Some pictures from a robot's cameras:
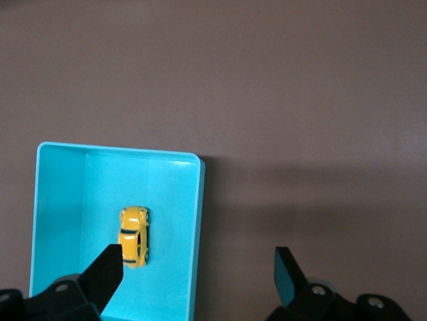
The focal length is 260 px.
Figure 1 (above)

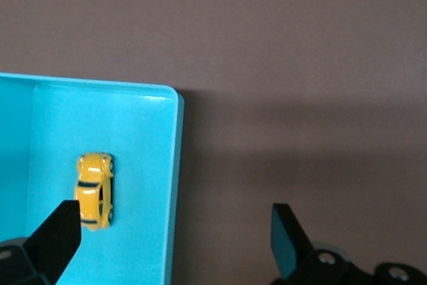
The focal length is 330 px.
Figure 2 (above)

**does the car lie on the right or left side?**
Left.

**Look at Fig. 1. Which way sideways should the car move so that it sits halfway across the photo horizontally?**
Right.

